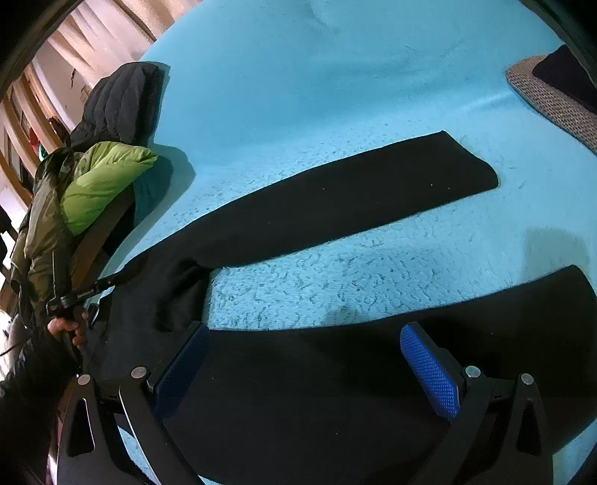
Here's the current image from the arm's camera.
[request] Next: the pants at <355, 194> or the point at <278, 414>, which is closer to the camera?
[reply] Closer: the point at <278, 414>
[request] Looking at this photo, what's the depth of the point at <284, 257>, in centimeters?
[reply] The camera is 19.9 centimeters from the point at <284, 257>.
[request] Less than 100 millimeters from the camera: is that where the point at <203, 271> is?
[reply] No.
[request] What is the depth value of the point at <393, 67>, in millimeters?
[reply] 296 millimeters from the camera.
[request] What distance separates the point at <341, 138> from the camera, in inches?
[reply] Maybe 13.1 inches.
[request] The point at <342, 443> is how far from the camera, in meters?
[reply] Around 0.089 meters.
